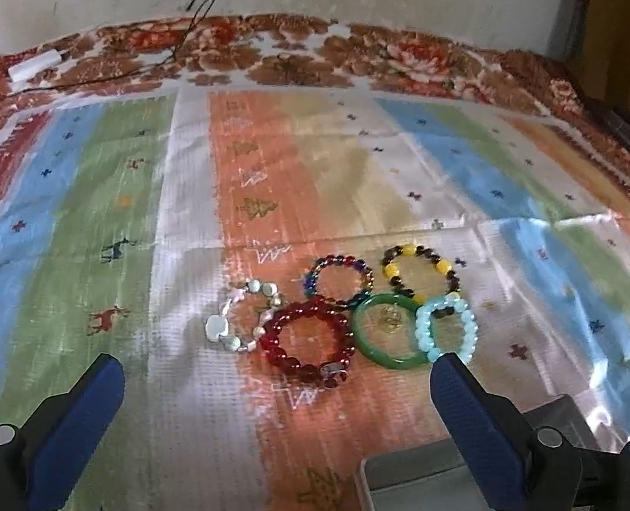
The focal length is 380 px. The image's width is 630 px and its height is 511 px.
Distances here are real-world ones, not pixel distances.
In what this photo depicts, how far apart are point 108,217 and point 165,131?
0.675 ft

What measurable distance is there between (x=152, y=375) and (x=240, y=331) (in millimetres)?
76

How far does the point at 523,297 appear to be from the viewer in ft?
1.14

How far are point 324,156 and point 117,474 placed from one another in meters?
0.43

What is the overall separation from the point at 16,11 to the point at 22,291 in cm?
97.8

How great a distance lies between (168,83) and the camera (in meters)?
0.64

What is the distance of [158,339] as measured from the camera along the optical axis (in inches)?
10.16

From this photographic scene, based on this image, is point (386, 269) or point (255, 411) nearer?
point (255, 411)

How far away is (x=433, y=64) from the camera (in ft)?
2.90

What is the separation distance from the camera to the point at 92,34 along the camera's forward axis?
0.74 metres

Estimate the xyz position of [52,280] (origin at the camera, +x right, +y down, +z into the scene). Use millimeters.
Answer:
(-234, 23, 278)

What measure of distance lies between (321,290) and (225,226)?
0.390 ft

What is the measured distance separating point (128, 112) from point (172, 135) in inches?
5.12

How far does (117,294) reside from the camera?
283mm

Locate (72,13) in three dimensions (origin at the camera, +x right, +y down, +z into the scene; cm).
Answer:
(-63.7, -66.7, 70.3)

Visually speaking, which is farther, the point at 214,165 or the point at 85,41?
the point at 85,41

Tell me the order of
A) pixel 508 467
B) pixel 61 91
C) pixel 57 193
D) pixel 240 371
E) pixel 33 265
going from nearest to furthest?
pixel 508 467, pixel 240 371, pixel 33 265, pixel 57 193, pixel 61 91

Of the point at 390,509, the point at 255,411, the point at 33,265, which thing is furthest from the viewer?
the point at 33,265

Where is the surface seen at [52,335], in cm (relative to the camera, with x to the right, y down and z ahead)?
(-20.4, 6.4, 23.9)

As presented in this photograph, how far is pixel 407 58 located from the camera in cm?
87.7

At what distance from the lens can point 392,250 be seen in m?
0.36

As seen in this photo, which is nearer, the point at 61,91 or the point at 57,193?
the point at 57,193

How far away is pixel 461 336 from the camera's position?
30.5 cm
